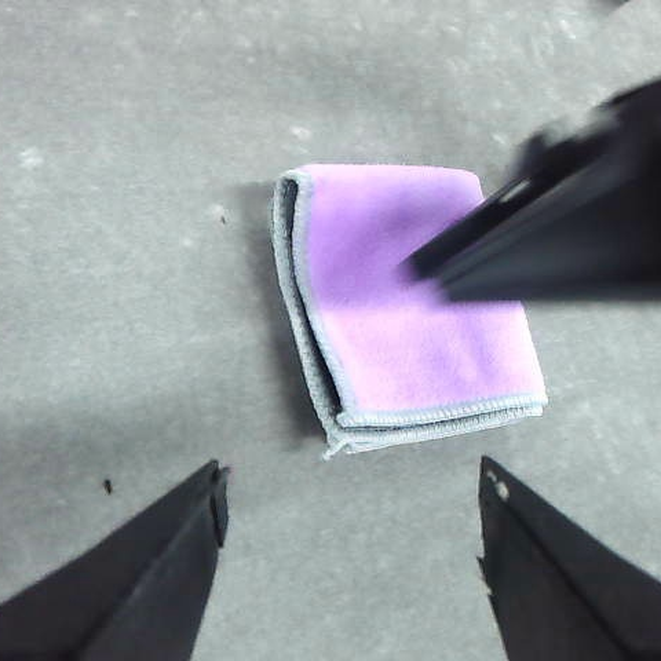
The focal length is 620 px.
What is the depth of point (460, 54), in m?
0.392
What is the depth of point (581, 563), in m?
0.089
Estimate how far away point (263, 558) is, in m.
0.243
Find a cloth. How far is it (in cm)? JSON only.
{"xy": [405, 365], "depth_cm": 28.9}
